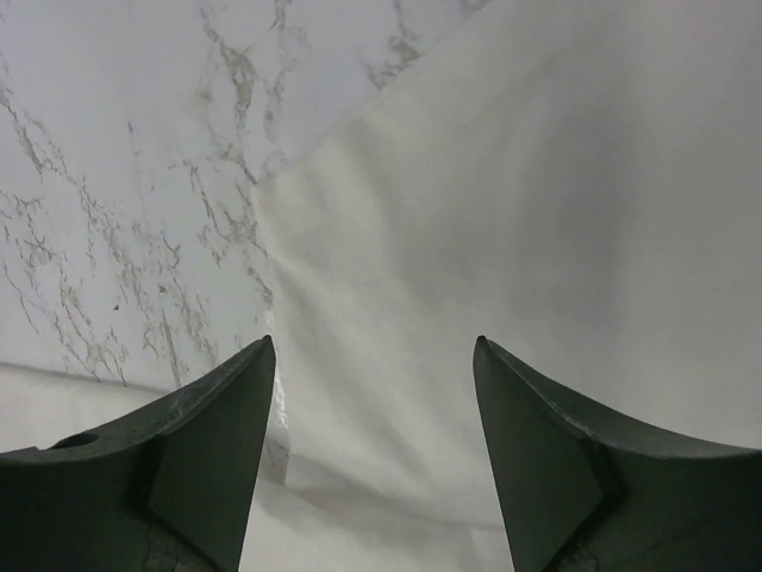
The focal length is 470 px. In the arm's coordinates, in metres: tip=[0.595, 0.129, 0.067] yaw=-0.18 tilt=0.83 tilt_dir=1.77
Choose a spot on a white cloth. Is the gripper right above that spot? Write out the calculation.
White cloth: at (545, 191)
Spot straight below the gripper: (413, 328)
Gap right in the image ≈ 0.050 m
Gap up in the image ≈ 0.052 m
Image right, in the arm's axes = (cos(yaw), sin(yaw)) = (cos(-0.18), sin(-0.18)) = (0.984, -0.179)
Image up, in the arm's axes = (-sin(yaw), cos(yaw)) = (0.179, 0.984)
Move = gap right · image right + gap up · image up = 0.050 · (0.984, -0.179) + 0.052 · (0.179, 0.984) = (0.059, 0.042) m
Target = tip + move = (0.595, 0.129) + (0.059, 0.042) = (0.654, 0.171) m
Distance to move = √(0.059² + 0.042²) = 0.072 m
Lined up (within 0.02 m)? 0.072 ≥ 0.02, so no
